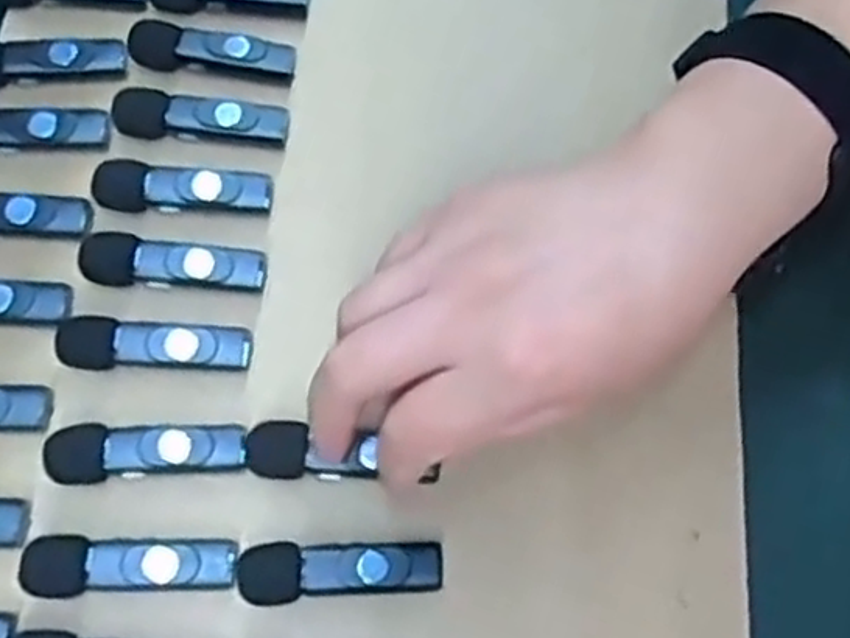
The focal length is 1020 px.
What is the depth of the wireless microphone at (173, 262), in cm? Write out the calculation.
Edges: (78, 258), (267, 266)
True span across the line of sight ≈ 6.8 cm
Span in the image = sqrt((267 - 78)^2 + (266 - 258)^2) = 189 px
Depth = focal length * true span / span in the image = 1020 * 6.8 / 189 = 36.7 cm
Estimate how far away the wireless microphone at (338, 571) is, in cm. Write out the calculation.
Edges: (235, 578), (442, 560)
True span across the line of sight ≈ 6.7 cm
Span in the image = sqrt((442 - 235)^2 + (578 - 560)^2) = 208 px
Depth = focal length * true span / span in the image = 1020 * 6.7 / 208 = 32.9 cm
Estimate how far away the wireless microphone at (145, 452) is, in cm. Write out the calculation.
Edges: (43, 454), (247, 454)
True span across the line of sight ≈ 6.8 cm
Span in the image = 247 - 43 = 204 px
Depth = focal length * true span / span in the image = 1020 * 6.8 / 204 = 34.0 cm
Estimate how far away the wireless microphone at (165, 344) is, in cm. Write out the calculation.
Edges: (55, 343), (252, 344)
True span across the line of sight ≈ 6.8 cm
Span in the image = sqrt((252 - 55)^2 + (344 - 343)^2) = 197 px
Depth = focal length * true span / span in the image = 1020 * 6.8 / 197 = 35.2 cm
